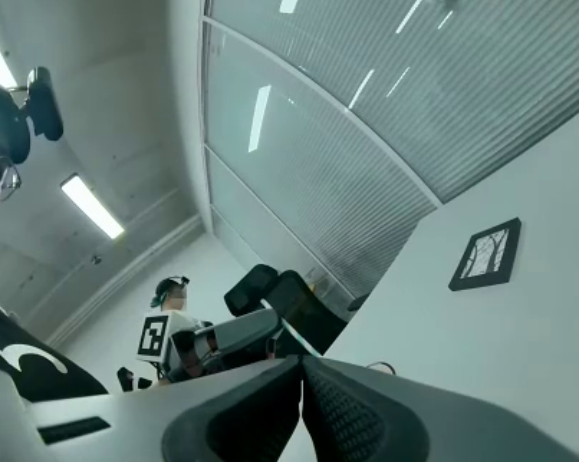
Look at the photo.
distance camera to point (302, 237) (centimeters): 174.9
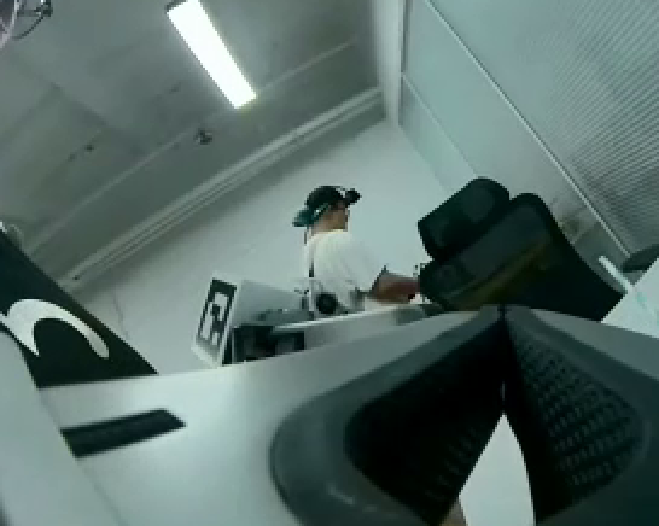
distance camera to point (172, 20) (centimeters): 194.5
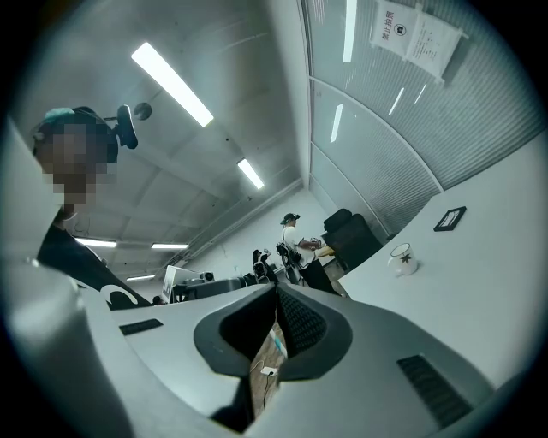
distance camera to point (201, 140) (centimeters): 224.7
